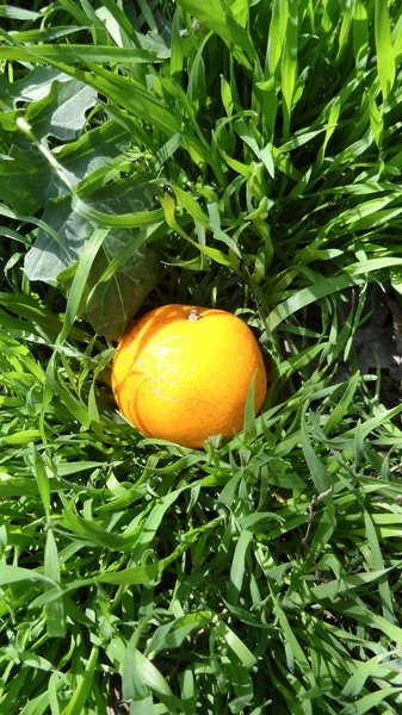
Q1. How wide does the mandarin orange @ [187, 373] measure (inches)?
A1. 2.7

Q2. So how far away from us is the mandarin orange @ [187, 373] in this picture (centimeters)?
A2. 43.7

